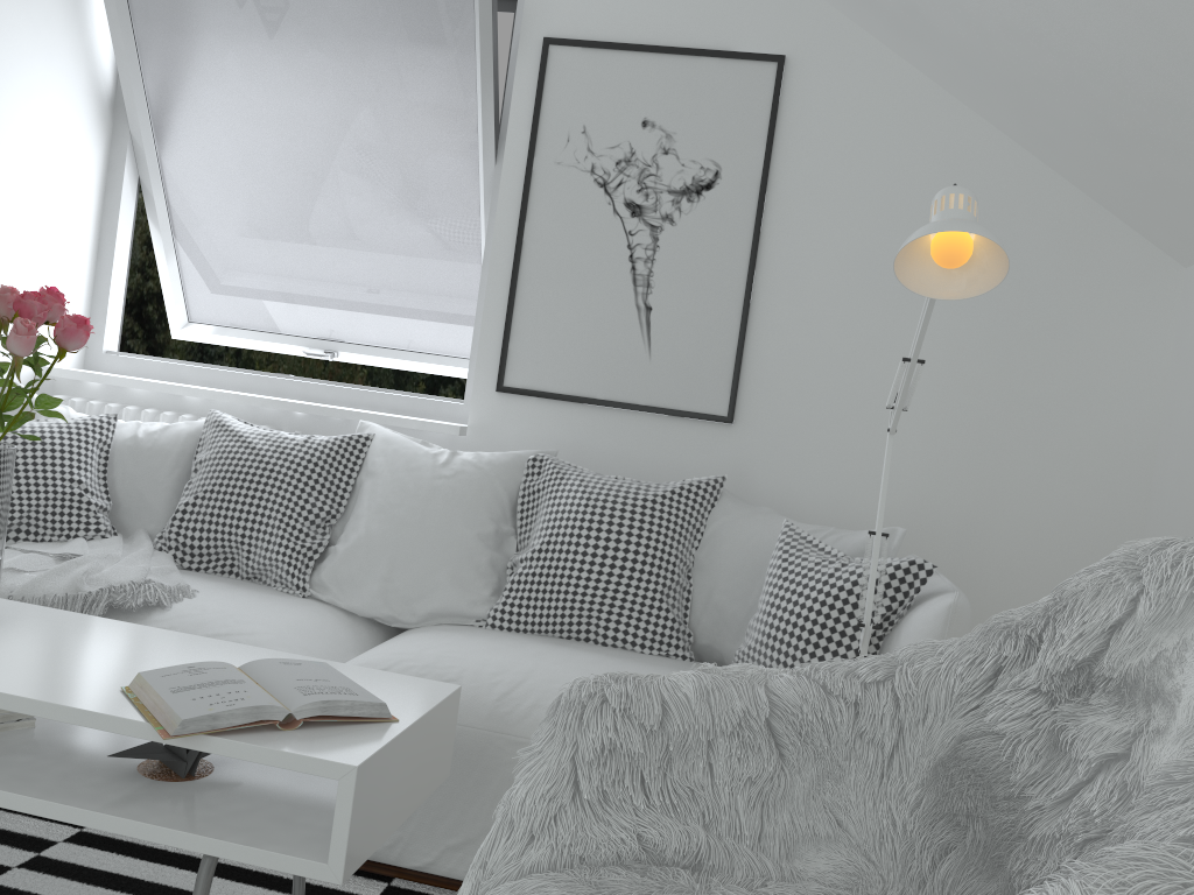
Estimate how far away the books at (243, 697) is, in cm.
154.5
